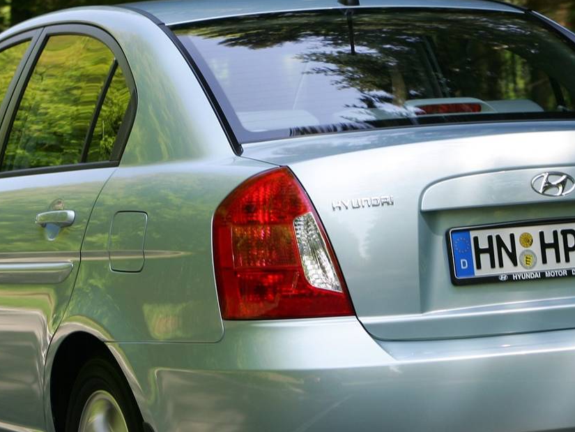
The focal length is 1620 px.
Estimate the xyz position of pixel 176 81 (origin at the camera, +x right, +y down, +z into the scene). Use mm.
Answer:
(-296, -359, 4339)

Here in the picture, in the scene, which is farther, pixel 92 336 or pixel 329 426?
pixel 92 336

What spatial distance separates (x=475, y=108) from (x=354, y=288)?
0.85 metres

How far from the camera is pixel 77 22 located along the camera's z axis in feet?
16.4

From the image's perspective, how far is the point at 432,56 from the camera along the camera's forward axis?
4616 millimetres

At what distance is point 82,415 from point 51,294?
0.35 m

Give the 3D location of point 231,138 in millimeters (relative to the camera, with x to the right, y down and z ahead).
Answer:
(-141, -195, 4098)

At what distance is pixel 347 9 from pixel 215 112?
820mm

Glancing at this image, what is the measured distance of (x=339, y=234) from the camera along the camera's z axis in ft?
12.4

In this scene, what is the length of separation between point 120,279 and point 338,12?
1146 mm

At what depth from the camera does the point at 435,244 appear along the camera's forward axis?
12.6 ft

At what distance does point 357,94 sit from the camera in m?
4.34

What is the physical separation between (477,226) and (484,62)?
3.18ft

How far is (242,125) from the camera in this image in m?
4.16

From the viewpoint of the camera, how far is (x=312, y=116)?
422cm

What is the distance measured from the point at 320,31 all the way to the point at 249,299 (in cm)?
114

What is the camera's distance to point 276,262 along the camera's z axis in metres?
3.78

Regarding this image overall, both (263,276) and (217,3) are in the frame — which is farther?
(217,3)

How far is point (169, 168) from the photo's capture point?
13.7 feet

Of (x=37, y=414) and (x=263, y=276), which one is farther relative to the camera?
(x=37, y=414)

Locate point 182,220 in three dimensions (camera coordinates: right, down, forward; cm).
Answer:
(-26, 1, 397)
